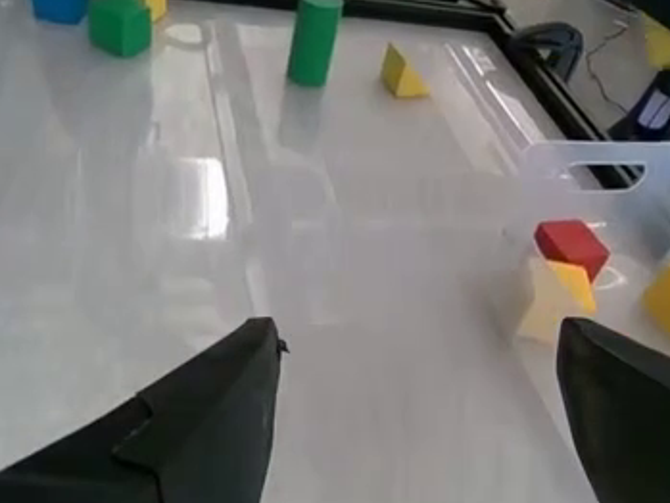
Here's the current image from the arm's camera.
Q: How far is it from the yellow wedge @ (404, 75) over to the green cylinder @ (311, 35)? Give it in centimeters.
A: 7.7
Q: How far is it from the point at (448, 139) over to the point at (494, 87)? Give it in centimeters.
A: 11.0
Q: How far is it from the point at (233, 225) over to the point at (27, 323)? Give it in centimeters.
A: 11.5
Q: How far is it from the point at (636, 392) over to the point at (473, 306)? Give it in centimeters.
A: 26.0
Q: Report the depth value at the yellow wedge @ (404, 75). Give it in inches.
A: 18.6
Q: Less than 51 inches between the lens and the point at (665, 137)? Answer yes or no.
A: no
